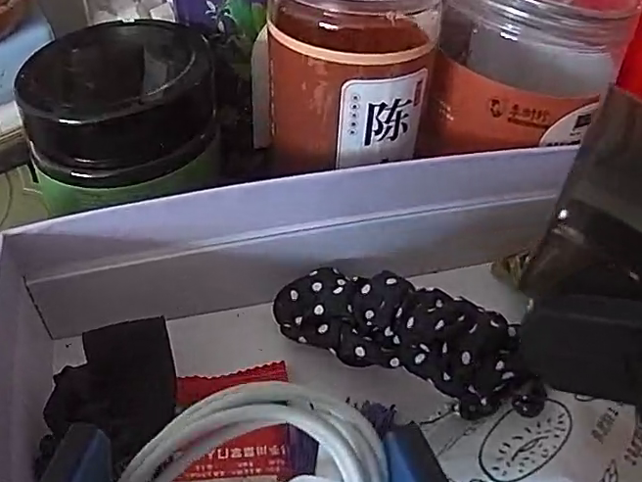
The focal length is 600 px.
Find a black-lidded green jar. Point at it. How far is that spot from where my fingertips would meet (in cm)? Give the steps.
Where the fingertips would meet: at (245, 427), depth: about 13.1 cm
Black-lidded green jar: at (115, 101), depth: about 18.7 cm
Ahead = object depth - fingertip depth = 18.7 - 13.1 = 5.6 cm
Right of the fingertips: about -4.2 cm
Down from the fingertips: about -9.0 cm
Straight-line distance = sqrt(ahead^2 + right^2 + down^2) = sqrt(5.6^2 + (-4.2)^2 + (-9.0)^2) = 11.4 cm
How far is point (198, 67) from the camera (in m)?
0.197
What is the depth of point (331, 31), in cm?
17.6
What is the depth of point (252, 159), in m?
0.235
